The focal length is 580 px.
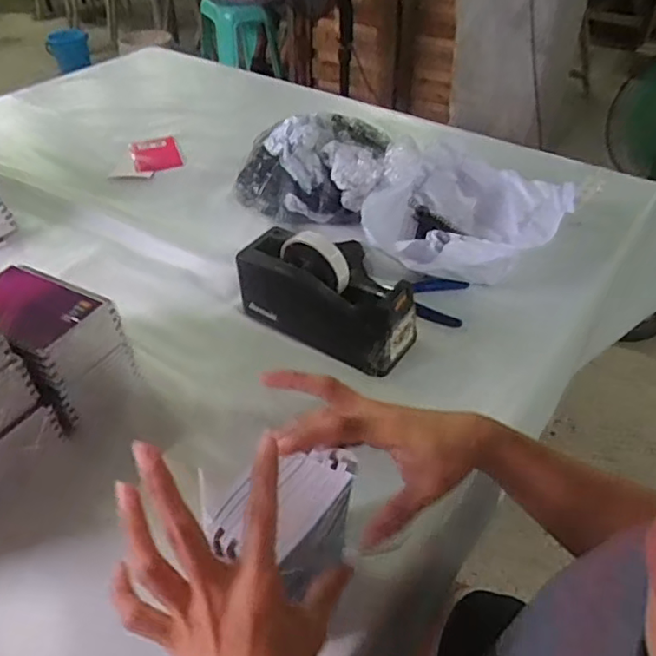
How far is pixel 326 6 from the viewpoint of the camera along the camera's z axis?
2.024 m

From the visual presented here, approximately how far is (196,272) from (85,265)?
0.151 m

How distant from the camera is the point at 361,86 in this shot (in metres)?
2.354

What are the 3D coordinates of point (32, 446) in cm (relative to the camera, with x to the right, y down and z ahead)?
(-28.2, 11.3, 55.3)

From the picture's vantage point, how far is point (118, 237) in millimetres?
811

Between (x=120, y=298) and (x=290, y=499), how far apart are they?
0.459 metres

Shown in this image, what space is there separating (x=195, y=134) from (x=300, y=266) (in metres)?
0.567

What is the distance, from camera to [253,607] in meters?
0.289

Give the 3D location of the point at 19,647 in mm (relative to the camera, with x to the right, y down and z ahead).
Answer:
(-230, 239, 432)

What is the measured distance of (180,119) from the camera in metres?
1.093

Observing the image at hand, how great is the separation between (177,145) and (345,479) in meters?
0.827

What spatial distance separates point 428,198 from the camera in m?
0.826

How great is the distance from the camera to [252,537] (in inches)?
11.87

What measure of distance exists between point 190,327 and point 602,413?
1230 mm

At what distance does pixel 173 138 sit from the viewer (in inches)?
40.99

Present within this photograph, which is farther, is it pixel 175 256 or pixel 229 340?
pixel 175 256

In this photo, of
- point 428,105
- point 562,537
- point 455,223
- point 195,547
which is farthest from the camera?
point 428,105

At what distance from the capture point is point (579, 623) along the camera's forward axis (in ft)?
0.975

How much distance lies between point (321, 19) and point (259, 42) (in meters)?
0.537

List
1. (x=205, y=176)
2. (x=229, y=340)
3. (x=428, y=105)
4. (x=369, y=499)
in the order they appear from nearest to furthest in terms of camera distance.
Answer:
(x=369, y=499)
(x=229, y=340)
(x=205, y=176)
(x=428, y=105)

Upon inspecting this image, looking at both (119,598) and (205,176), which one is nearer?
(119,598)

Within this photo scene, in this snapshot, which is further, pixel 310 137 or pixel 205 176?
pixel 205 176

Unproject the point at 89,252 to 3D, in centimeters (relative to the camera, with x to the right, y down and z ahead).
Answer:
(-32.6, -10.4, 79.4)
